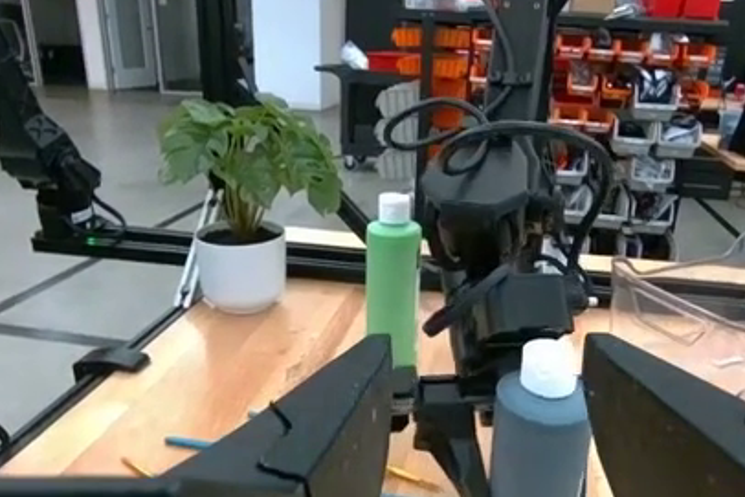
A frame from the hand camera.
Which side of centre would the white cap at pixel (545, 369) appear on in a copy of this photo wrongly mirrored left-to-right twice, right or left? Right
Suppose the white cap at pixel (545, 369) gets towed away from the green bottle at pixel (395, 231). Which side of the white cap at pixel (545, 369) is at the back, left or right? Left
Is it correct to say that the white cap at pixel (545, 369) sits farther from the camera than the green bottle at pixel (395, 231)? No
